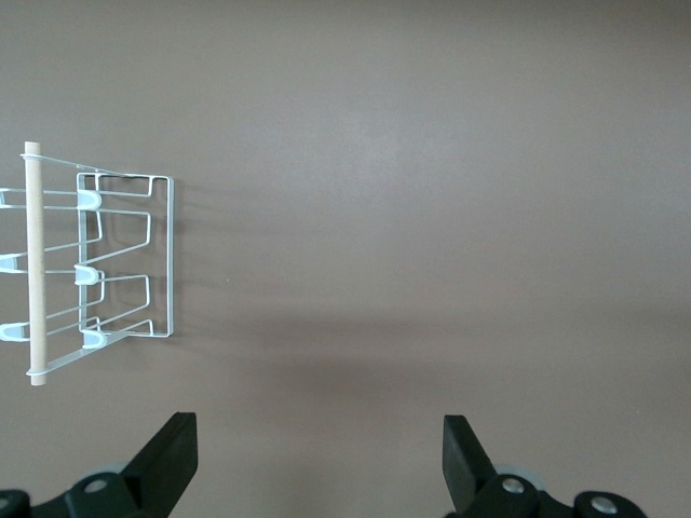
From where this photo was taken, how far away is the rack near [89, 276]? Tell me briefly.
Somewhere near 17.3 inches.
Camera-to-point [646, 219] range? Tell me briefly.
Estimated at 22.1 inches.
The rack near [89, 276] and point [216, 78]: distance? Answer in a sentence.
The distance is about 12.1 inches.
